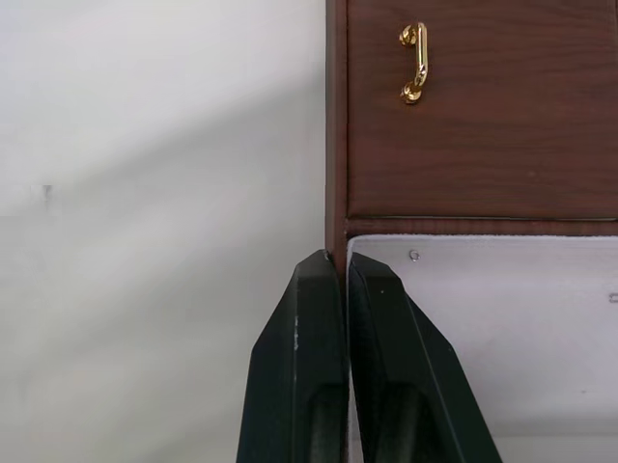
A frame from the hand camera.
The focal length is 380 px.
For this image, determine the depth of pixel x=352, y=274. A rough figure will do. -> about 83 millimeters
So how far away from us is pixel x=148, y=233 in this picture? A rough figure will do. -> about 114 millimeters
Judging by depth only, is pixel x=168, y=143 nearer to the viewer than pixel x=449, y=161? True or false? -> false
